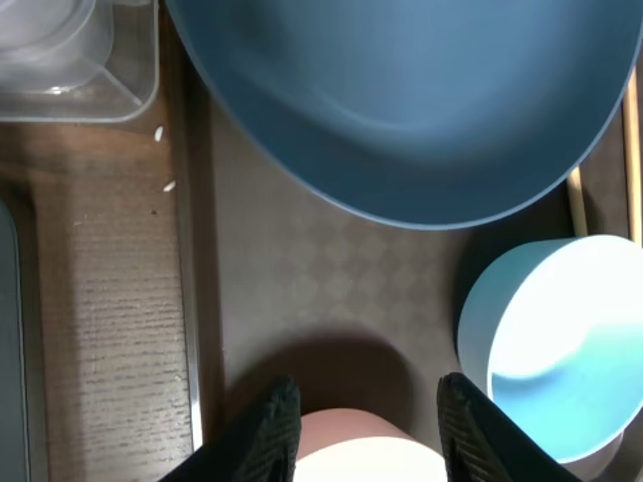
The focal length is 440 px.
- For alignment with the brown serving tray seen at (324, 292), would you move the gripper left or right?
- With respect to the fingers, the brown serving tray seen at (324, 292) is located on the left.
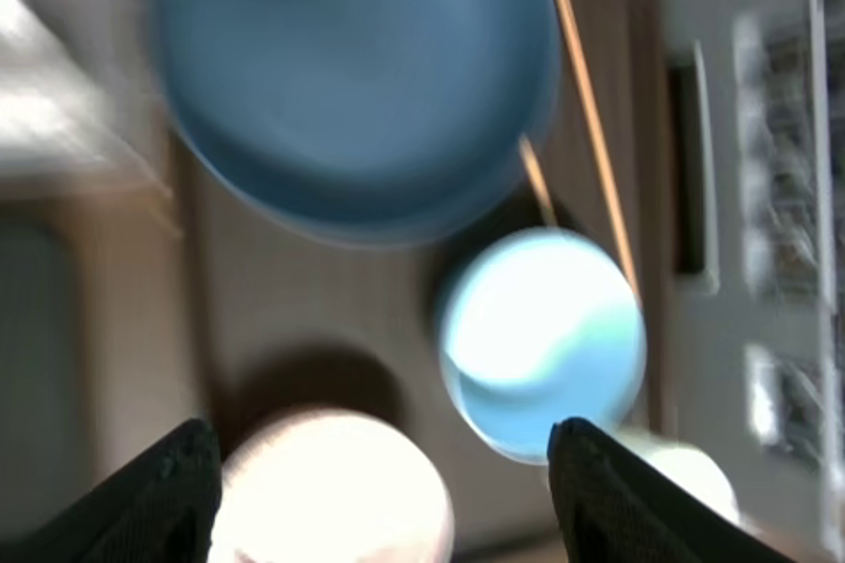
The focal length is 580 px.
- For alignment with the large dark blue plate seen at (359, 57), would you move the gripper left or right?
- With respect to the fingers, the large dark blue plate seen at (359, 57) is located on the left.
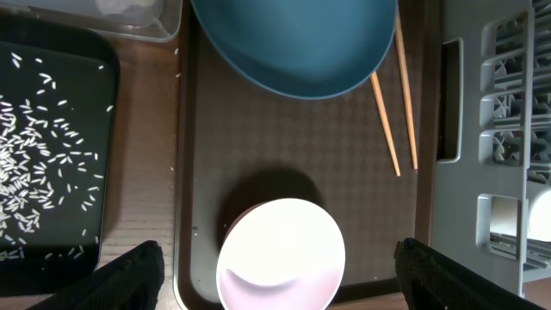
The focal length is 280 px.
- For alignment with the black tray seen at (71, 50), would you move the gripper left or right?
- With respect to the fingers, the black tray seen at (71, 50) is located on the left.
